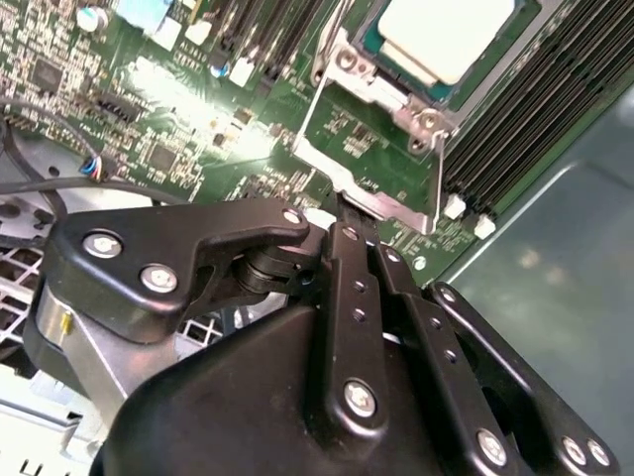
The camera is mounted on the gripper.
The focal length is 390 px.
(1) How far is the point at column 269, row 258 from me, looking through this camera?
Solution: 11.3 centimetres
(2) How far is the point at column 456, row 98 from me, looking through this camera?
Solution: 17.6 centimetres
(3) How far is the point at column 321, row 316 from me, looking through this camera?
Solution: 8.4 centimetres
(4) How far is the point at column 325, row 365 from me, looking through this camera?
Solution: 6.7 centimetres
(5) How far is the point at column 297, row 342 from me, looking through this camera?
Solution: 7.8 centimetres
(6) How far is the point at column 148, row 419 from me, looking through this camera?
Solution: 5.1 centimetres
